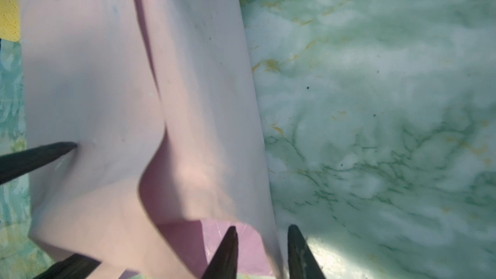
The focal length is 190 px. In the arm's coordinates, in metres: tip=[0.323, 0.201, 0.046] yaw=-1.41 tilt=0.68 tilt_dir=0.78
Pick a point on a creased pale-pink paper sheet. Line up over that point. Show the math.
Creased pale-pink paper sheet: at (139, 85)
Spot straight below the gripper: (281, 212)
Error right in the picture ~ -0.027 m
Error up in the picture ~ 0.062 m
Picture right, in the arm's axes = (cos(yaw), sin(yaw)) = (cos(-1.41), sin(-1.41)) = (0.160, -0.987)
Picture up, in the arm's axes = (-sin(yaw), cos(yaw)) = (0.987, 0.160)
Move = error right * picture right + error up * picture up = -0.027 * (0.160, -0.987) + 0.062 * (0.987, 0.160) = (0.057, 0.037) m
New position = tip + move = (0.323, 0.201) + (0.057, 0.037) = (0.380, 0.238) m
Length of the move = sqrt(0.057**2 + 0.037**2) = 0.068 m
Already lined up (within 0.02 m)? 0.068 >= 0.02, so no
